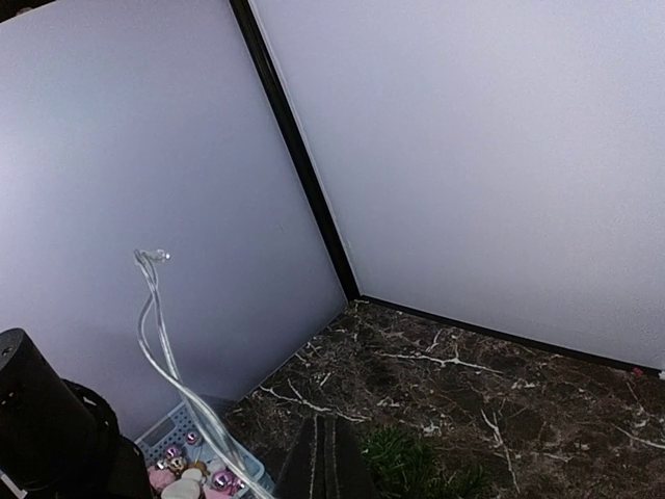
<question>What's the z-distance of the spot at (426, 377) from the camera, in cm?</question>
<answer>Approx. 63.6cm.</answer>
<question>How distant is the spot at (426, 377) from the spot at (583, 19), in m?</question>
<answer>Approx. 0.646m.</answer>
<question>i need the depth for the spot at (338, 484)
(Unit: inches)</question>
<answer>Approx. 2.4in.</answer>
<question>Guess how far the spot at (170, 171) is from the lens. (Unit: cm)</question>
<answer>Approx. 64.7cm.</answer>
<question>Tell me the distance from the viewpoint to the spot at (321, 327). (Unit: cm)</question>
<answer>Approx. 95.9cm.</answer>
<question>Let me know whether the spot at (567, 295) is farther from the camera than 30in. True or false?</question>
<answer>False.</answer>
